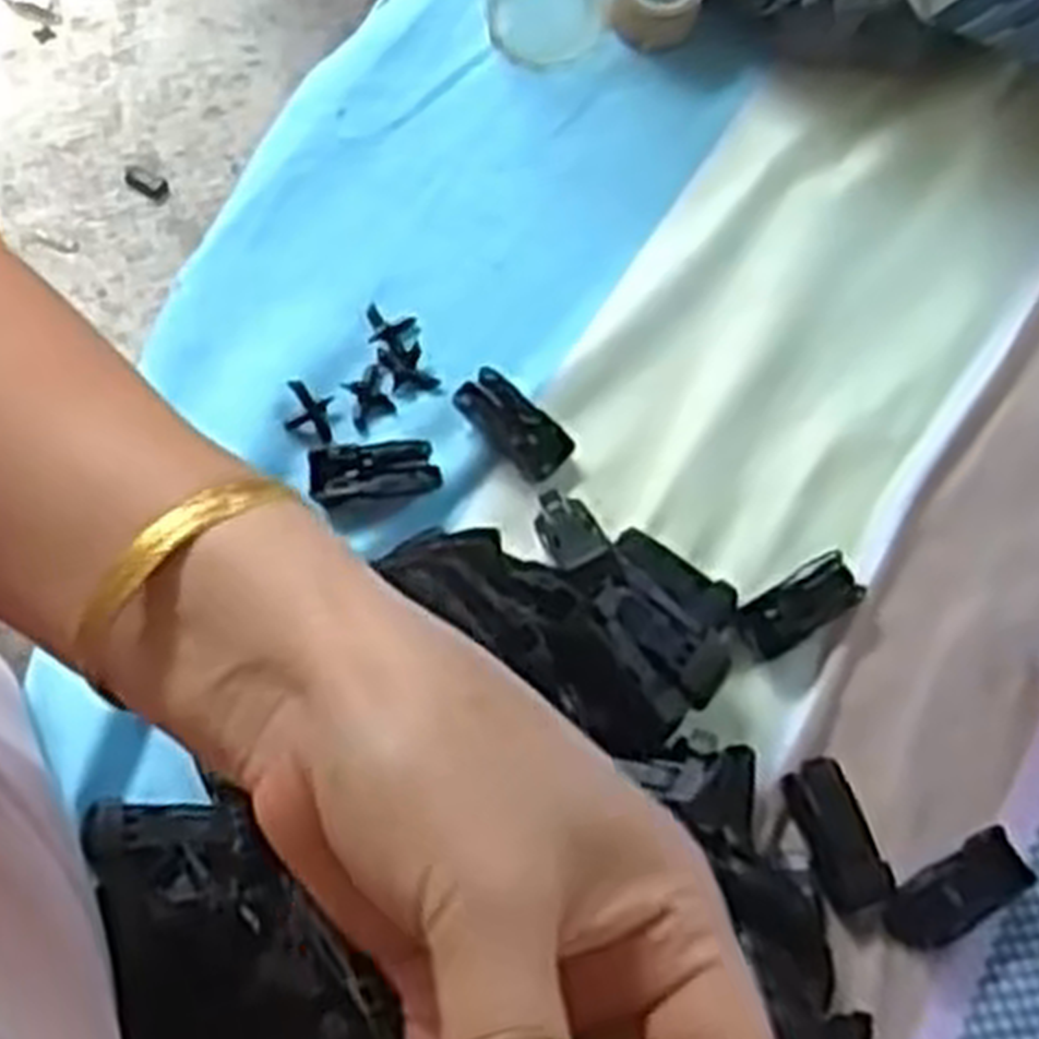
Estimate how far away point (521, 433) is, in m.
0.542
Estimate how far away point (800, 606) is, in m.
0.511
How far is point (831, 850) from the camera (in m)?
0.477
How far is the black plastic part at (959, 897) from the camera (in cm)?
47.6
